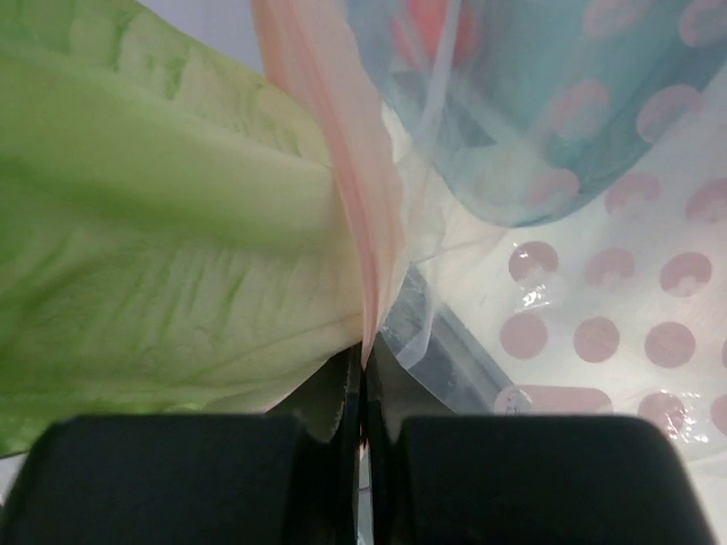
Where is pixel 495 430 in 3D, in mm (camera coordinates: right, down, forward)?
(10, 11, 33)

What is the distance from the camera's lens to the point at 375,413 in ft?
0.265

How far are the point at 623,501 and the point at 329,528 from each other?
44mm

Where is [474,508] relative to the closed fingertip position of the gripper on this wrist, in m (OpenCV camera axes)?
(0.009, -0.004, -0.120)

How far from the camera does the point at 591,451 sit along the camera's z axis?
3.2 cm

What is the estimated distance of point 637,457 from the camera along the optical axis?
1.24 inches

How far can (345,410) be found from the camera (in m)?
0.082

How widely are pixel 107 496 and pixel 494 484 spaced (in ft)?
0.087

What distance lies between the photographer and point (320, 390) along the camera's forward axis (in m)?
0.090

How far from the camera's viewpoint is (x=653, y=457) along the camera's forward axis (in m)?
0.032

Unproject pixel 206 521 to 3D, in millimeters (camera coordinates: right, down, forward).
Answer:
(-11, 16, 29)

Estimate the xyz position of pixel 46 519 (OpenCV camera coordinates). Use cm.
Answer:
(-2.1, 1.6, 2.9)

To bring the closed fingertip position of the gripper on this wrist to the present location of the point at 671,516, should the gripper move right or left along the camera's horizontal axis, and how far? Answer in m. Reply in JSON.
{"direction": "right", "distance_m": 0.022}

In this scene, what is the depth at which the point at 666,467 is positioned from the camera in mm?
31

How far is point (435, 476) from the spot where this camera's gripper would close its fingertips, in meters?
0.118

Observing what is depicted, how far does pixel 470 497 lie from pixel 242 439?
17 mm

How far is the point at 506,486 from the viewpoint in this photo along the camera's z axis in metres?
0.030

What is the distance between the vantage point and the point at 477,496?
0.030 metres
